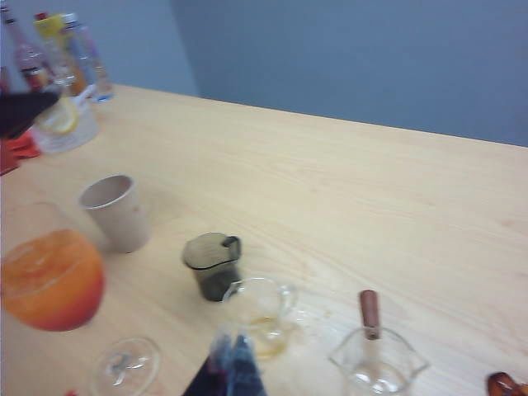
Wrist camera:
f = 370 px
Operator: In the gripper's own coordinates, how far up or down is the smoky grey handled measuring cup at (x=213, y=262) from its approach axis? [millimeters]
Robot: down by 216 mm
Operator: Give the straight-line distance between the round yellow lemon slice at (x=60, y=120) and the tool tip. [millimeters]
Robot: 442 mm
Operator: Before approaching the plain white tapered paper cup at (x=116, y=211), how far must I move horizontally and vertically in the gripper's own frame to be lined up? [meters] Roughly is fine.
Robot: left by 0.20 m, then down by 0.19 m
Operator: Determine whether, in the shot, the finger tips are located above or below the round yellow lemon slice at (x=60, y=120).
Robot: below
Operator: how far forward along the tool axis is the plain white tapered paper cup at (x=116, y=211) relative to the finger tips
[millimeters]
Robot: 344 mm
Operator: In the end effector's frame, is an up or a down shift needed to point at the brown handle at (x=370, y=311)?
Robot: down
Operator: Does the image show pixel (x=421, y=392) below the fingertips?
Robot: yes
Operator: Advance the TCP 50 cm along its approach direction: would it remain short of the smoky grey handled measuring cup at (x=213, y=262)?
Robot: no
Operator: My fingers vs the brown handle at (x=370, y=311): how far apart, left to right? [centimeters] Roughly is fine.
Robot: right by 10 cm
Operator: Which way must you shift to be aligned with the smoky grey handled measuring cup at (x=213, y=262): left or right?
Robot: left
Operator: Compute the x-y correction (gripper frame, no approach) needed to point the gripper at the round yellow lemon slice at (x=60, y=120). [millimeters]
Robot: left by 245 mm, then down by 74 mm
